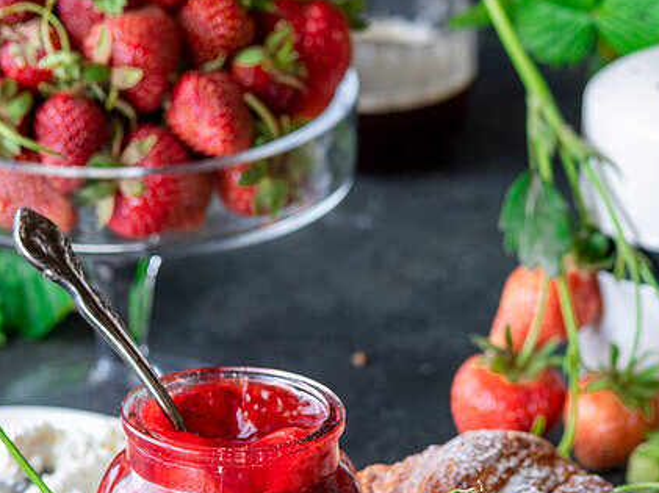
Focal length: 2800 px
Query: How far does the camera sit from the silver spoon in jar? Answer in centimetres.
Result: 82.0 centimetres
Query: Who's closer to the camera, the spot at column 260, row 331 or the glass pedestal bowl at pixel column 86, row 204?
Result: The glass pedestal bowl at pixel column 86, row 204
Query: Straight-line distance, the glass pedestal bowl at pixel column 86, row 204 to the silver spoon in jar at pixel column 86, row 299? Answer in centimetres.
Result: 14.3 centimetres
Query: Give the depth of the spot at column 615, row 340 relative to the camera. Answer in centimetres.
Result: 101.9 centimetres
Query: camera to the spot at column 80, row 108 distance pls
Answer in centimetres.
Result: 94.2 centimetres
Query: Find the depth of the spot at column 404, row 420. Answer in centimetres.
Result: 103.4 centimetres
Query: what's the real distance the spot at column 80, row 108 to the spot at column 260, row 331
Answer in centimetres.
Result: 19.6 centimetres
